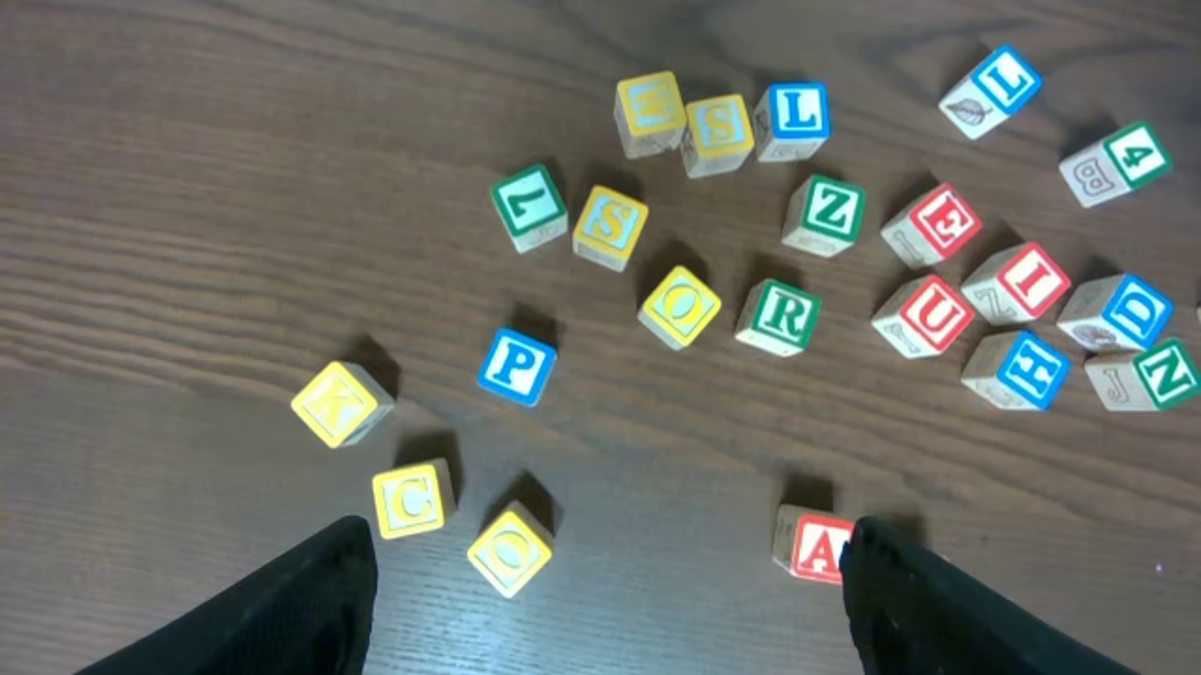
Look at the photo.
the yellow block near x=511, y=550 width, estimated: 1.3 inches
